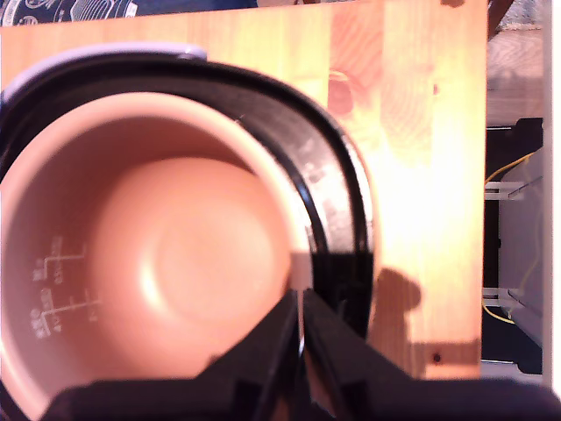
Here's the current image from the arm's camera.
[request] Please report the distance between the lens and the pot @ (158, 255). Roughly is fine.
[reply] The z-distance from the camera to the pot @ (158, 255) is 244 millimeters.
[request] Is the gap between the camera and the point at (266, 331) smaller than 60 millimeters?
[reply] Nope.
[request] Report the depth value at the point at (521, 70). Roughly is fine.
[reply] The point at (521, 70) appears at a camera distance of 1101 millimeters.
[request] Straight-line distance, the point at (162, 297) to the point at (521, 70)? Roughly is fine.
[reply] The distance from the point at (162, 297) to the point at (521, 70) is 1209 millimeters.
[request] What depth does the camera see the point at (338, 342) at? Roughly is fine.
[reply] The camera is separated from the point at (338, 342) by 93 millimeters.
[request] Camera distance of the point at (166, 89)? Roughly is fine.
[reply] In this image, the depth of the point at (166, 89) is roughly 189 millimeters.
